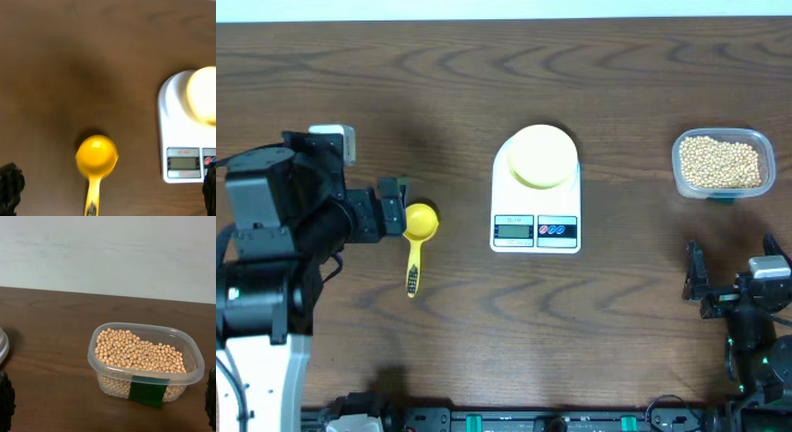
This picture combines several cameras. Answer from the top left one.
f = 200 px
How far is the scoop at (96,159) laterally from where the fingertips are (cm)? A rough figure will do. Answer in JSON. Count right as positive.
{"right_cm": -3}
